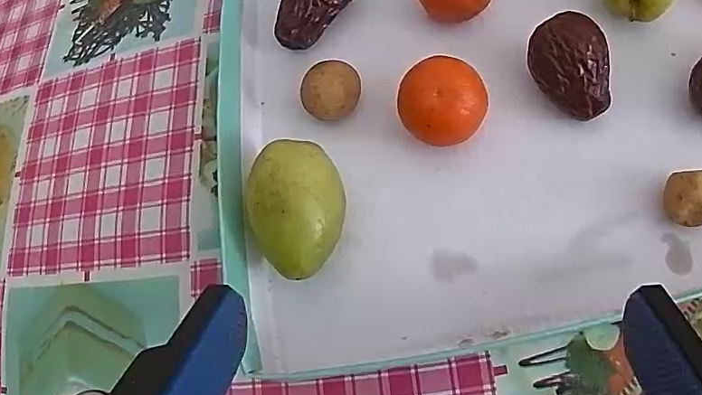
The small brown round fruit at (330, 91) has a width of 26 millimeters.
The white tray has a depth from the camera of 218 millimeters.
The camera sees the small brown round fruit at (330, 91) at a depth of 230 millimeters.
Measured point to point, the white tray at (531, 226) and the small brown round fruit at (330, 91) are 99 millimeters apart.
